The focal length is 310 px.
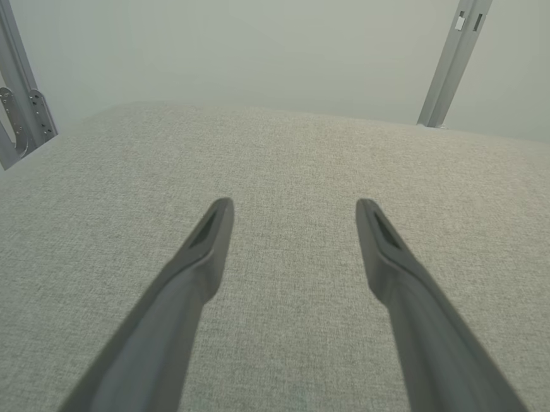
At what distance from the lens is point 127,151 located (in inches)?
11.91

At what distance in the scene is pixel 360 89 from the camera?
0.710 metres

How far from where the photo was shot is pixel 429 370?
6.2 centimetres

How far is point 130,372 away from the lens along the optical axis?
2.35 inches

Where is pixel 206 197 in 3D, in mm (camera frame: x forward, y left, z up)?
(253, 54, 7)

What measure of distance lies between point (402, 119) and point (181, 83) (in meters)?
0.536

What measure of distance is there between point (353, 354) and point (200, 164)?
0.203 metres

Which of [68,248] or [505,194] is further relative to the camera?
[505,194]

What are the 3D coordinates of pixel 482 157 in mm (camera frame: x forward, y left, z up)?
(334, -233, 54)

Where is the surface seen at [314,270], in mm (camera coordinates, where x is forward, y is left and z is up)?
(203, -26, -42)

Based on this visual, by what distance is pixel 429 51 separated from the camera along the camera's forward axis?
0.647m

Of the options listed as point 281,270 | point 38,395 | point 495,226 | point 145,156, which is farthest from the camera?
point 145,156

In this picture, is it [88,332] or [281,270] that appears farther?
[281,270]

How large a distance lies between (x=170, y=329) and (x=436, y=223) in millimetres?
228

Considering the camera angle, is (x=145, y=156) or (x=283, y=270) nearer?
(x=283, y=270)

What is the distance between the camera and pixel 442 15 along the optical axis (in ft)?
1.962

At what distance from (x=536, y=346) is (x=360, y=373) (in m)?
0.107

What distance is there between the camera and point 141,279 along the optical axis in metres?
0.191

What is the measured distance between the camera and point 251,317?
0.583ft

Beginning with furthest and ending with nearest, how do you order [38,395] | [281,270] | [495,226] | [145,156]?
[145,156] → [495,226] → [281,270] → [38,395]

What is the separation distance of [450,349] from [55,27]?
837mm

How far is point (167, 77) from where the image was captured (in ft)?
2.259

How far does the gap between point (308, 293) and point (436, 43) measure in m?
0.686
